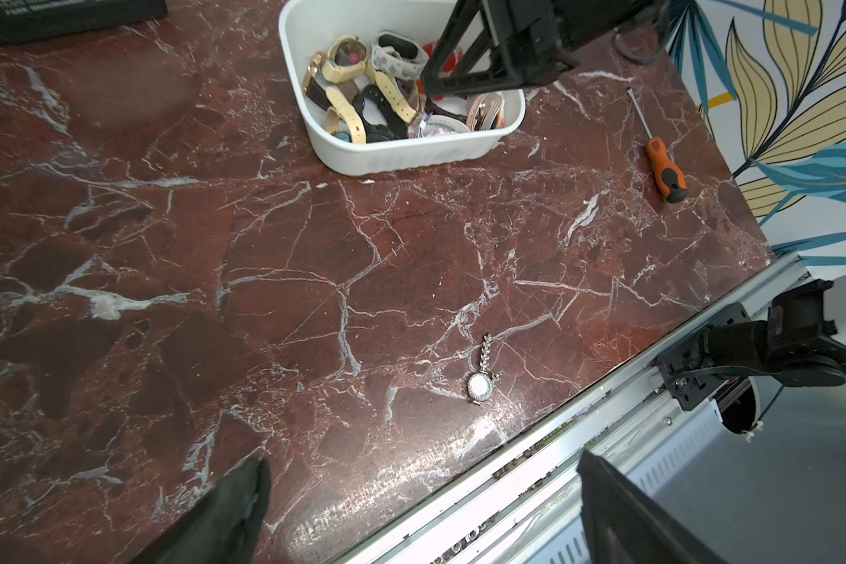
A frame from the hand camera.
**Question:** which way to nudge the arm for the storage box @ x=386, y=149, left or right
**Answer:** I'm going with left.

**Question:** Are the gripper fingertips closer than 7 in to the watch @ x=479, y=385?
**Answer:** no

**Question:** How far forward, along the gripper's axis, is the storage box @ x=386, y=149 from the tips of the jaws? No need to be exact.
**Answer:** Around 10 in to go.

